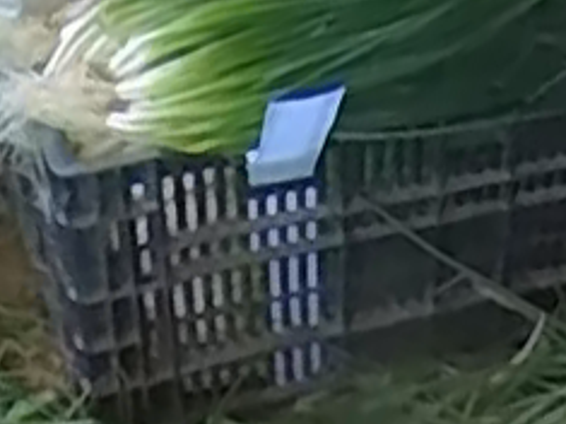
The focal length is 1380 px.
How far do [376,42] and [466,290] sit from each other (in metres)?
0.201

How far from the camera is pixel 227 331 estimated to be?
1.002 m

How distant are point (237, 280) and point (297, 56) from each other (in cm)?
16.4

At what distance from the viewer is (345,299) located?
3.352 ft

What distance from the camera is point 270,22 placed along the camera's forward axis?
987 millimetres

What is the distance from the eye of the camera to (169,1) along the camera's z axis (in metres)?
1.005

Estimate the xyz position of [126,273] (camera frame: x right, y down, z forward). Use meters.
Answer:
(-0.106, 0.042, 0.934)

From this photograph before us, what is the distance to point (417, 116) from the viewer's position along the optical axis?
0.955 meters

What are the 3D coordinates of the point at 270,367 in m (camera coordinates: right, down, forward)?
(-0.009, 0.116, 1.028)

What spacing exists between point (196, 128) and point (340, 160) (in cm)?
10.1

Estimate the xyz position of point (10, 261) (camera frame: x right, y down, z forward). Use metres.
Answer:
(-0.239, 0.043, 1.207)

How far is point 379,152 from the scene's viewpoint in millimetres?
943

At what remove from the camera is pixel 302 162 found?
0.933m

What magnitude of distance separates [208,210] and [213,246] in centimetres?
3.0

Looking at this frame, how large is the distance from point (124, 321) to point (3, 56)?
242mm

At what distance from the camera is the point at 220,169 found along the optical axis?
3.042 ft

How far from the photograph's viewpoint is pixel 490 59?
3.266 ft

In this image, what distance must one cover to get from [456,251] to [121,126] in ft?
0.897
